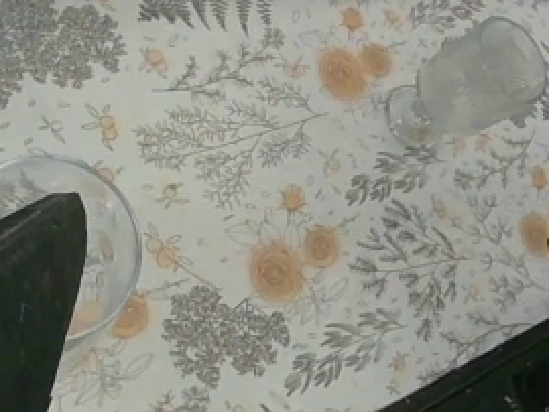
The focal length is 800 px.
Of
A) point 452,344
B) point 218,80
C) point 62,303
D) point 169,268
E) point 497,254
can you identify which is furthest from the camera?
point 497,254

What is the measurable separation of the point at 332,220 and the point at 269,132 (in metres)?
0.08

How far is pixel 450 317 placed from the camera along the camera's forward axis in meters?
0.60

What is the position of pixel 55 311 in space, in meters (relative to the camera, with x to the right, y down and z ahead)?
(-0.036, 0.017, 0.139)

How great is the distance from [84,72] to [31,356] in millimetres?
397

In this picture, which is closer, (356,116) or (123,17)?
(123,17)

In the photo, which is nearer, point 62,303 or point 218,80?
point 62,303

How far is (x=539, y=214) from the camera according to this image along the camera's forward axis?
67.9 cm

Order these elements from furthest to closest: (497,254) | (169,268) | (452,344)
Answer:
(497,254) → (452,344) → (169,268)

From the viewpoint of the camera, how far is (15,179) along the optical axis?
46.3 cm

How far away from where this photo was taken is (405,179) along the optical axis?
61.3 cm

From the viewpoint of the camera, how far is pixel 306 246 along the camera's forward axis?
1.802 feet

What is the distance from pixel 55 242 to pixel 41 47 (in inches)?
15.17

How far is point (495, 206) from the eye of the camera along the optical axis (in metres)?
0.66

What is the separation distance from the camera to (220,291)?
0.51 metres

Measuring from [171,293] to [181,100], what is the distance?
129 millimetres

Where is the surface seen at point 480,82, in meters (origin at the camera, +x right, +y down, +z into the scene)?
(0.143, -0.086, 0.540)

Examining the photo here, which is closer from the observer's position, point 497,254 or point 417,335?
point 417,335

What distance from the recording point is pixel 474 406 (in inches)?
23.07

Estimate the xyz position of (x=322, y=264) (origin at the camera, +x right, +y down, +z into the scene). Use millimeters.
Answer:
(33, 39, 552)

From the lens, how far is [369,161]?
0.60 metres

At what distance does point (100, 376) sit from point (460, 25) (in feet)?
1.44
